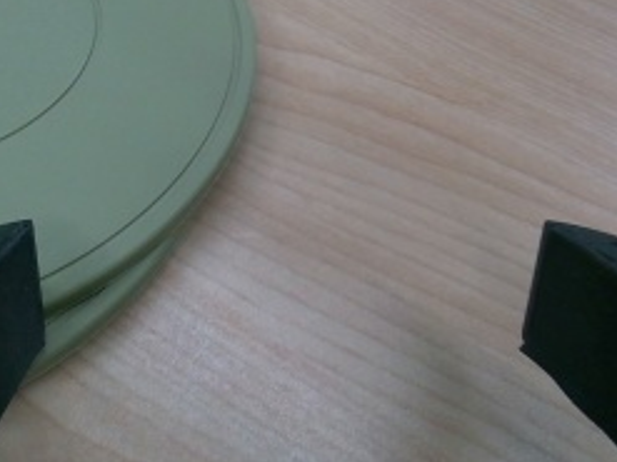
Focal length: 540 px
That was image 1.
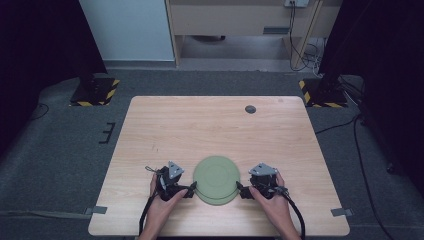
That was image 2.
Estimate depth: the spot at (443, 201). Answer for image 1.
About 14.1 cm from the camera.
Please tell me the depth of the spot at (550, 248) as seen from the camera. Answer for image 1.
It's roughly 8.8 cm from the lens.
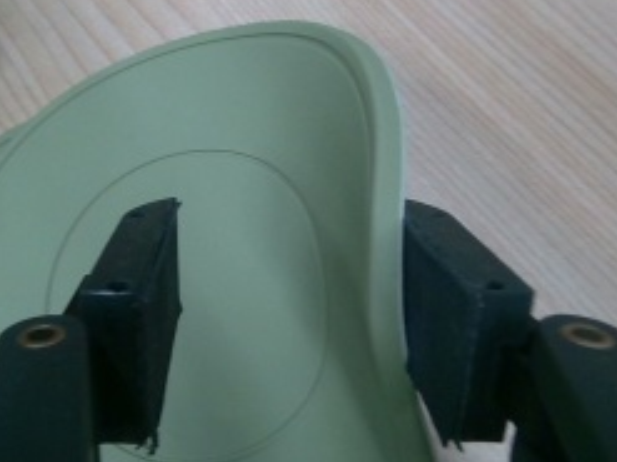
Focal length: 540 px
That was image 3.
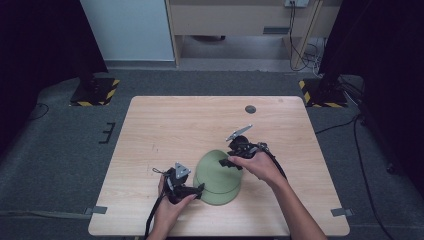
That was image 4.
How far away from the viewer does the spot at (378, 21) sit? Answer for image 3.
Roughly 18.2 cm.
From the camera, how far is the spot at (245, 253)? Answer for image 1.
About 12.5 cm from the camera.
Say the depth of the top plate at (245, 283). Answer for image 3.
Estimated at 13.5 cm.
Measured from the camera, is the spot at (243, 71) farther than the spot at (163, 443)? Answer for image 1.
Yes
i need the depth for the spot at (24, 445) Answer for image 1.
9.8 cm or so.
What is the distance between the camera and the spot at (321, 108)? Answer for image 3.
Estimated at 13.9 cm.
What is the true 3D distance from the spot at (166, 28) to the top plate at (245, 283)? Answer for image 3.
Roughly 10.7 cm.
